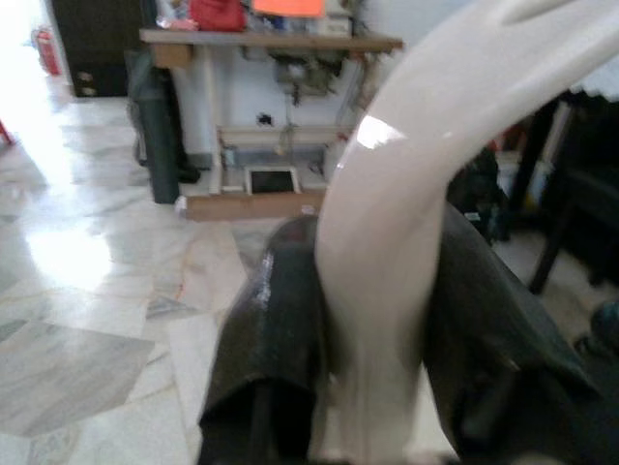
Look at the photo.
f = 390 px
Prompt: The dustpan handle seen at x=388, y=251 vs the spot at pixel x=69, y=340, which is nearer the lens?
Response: dustpan handle seen at x=388, y=251

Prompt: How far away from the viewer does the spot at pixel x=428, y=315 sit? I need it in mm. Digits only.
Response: 66

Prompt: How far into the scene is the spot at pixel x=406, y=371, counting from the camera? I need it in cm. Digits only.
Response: 7.3

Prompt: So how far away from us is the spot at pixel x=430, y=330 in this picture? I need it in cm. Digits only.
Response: 6.6

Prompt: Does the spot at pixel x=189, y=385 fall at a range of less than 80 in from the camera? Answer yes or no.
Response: Yes

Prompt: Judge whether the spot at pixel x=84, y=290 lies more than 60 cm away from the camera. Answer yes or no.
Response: Yes

